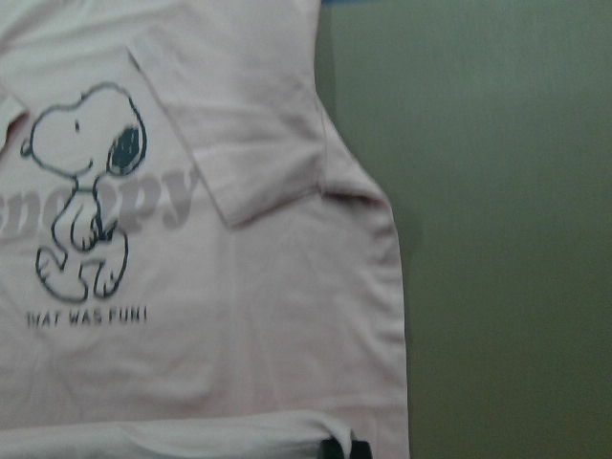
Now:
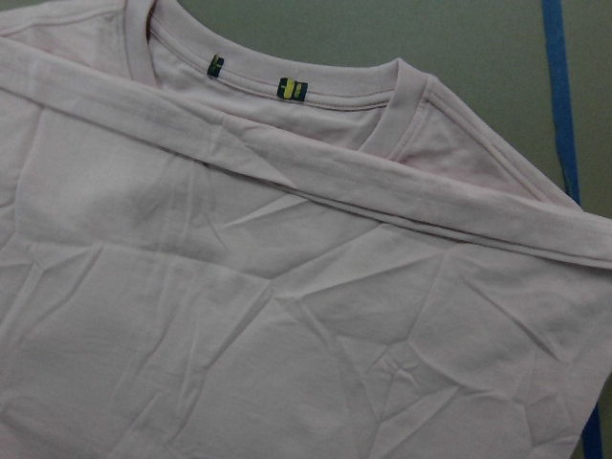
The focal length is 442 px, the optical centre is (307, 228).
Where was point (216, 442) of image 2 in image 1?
out of view
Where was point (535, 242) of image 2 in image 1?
out of view
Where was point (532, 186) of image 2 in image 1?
out of view
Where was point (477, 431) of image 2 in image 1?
out of view
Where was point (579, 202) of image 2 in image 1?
out of view
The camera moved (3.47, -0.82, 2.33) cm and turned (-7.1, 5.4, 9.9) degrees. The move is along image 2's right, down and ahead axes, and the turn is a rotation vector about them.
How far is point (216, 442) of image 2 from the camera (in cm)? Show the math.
Same point in image 1: out of view, so can't triangulate
Depth ~ 29.0 cm
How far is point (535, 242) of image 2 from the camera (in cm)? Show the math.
Same point in image 1: out of view, so can't triangulate
Depth ~ 25.2 cm
